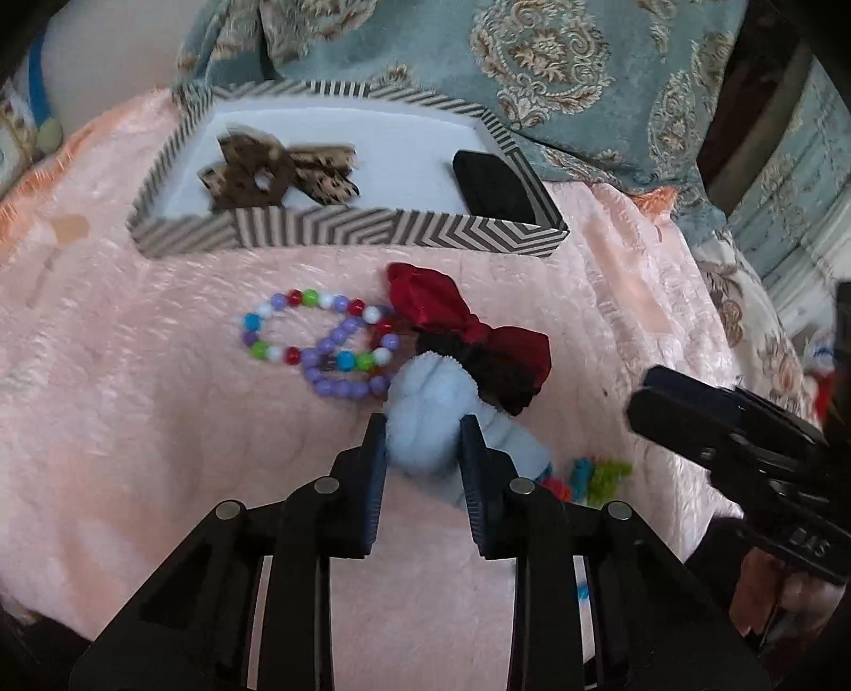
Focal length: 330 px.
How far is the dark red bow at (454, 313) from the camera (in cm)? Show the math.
Physical size ≈ 9.3 cm
Opposite edges: (389, 281), (550, 361)
Apparent size = √((550 - 389)² + (361 - 281)²) = 180 px
Depth = focal length × physical size / apparent size = 330 × 9.3 / 180 = 17.1 cm
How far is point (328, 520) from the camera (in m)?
0.069
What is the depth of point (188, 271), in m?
0.165
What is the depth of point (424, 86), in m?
0.308
